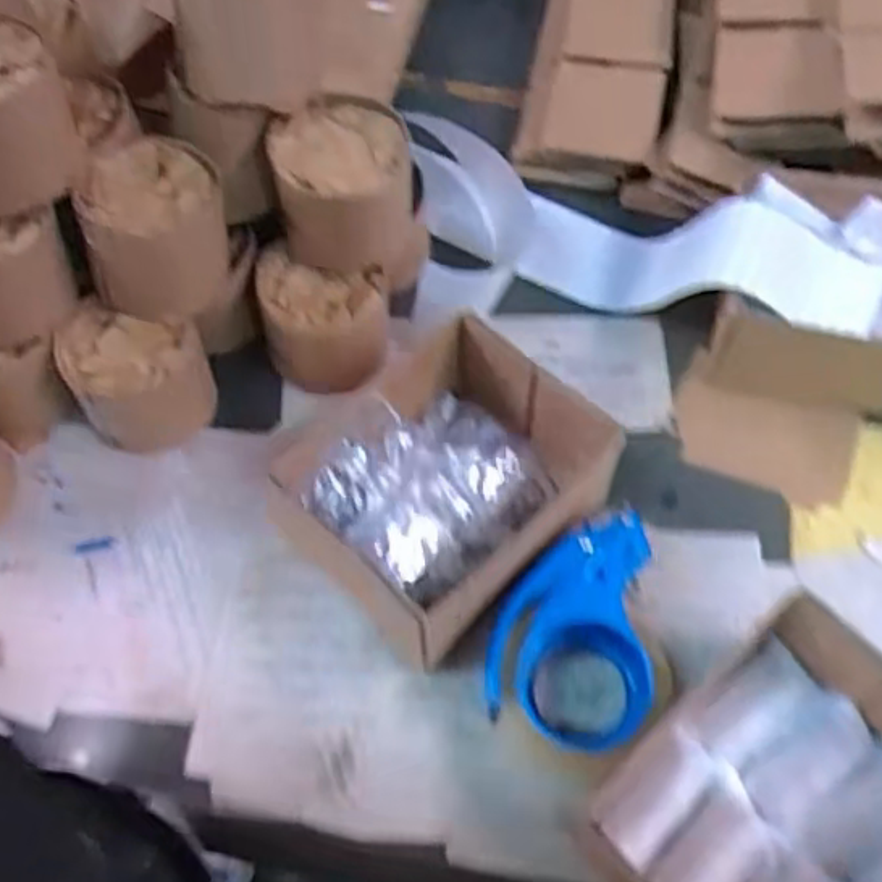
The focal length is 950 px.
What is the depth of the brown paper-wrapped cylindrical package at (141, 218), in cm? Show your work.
Opposite edges: (150, 136), (150, 320)
Actual span ≈ 12.7 cm
Span in pixels = 320 - 136 = 184 px
Depth = focal length * actual span / span in pixels = 950 * 12.7 / 184 = 65.6 cm
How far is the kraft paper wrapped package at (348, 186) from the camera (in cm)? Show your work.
Opposite edges: (339, 97), (339, 274)
Actual span ≈ 12.6 cm
Span in pixels = 274 - 97 = 177 px
Depth = focal length * actual span / span in pixels = 950 * 12.6 / 177 = 67.6 cm
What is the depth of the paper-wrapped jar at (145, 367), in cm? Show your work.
Opposite edges: (59, 374), (212, 374)
Actual span ≈ 11.0 cm
Span in pixels = 212 - 59 = 153 px
Depth = focal length * actual span / span in pixels = 950 * 11.0 / 153 = 68.3 cm
